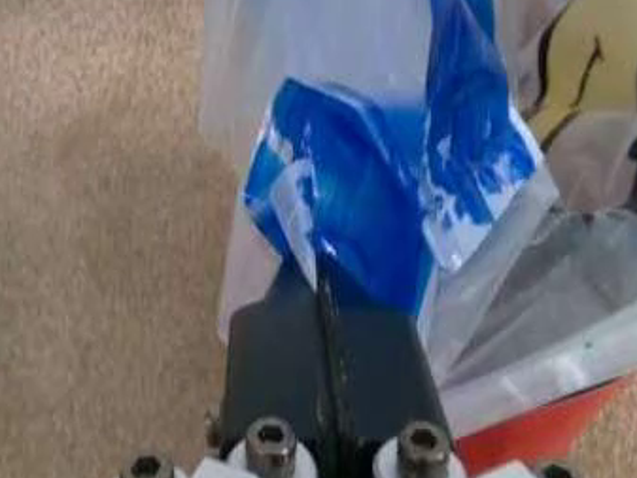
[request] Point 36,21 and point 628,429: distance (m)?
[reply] 0.551
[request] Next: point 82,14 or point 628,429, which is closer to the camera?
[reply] point 628,429
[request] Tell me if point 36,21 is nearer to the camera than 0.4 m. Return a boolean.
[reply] False
